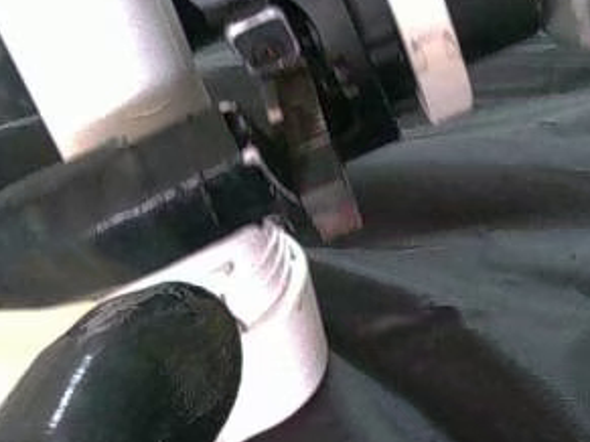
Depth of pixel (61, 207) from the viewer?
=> 6.1 inches
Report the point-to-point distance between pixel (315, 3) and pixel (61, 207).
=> 2.3 inches
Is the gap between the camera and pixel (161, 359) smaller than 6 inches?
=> yes
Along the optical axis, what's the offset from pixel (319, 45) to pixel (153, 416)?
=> -3.0 inches
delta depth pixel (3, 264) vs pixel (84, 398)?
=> 3.5 inches
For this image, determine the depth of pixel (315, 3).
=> 5.8 inches
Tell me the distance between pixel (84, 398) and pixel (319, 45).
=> 3.8 inches
